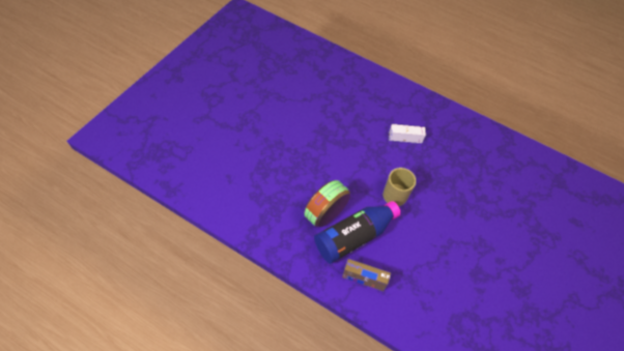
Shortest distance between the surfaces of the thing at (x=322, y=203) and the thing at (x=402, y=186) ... 0.072 m
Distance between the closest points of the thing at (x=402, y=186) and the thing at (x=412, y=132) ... 0.105 m
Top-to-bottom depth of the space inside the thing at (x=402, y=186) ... 0.052 m
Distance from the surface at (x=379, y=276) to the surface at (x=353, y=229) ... 0.088 m
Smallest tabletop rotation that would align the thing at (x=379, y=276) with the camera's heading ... 75°
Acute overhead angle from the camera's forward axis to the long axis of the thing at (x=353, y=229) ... 54°
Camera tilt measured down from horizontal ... 58°
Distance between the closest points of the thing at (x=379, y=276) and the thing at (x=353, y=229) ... 0.011 m
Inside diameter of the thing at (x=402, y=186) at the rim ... 0.043 m
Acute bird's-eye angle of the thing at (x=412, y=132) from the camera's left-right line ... 4°
